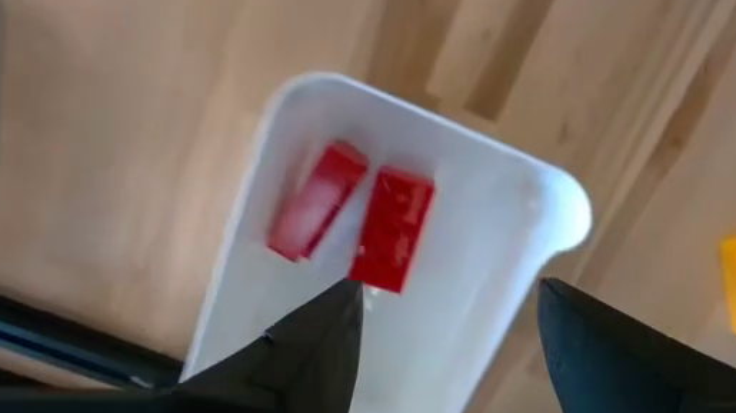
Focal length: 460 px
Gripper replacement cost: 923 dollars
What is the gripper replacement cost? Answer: 923 dollars
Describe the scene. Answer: A white plastic container sits on a wooden surface, with two red blocks inside it. The dark fingers of a gripper reach in from the bottom of the view. Part of something yellow shows at the right edge.
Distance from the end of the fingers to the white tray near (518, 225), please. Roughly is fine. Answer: 7 inches.
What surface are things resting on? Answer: A light wooden surface
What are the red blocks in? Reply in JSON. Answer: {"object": "red blocks", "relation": "in", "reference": "white container"}
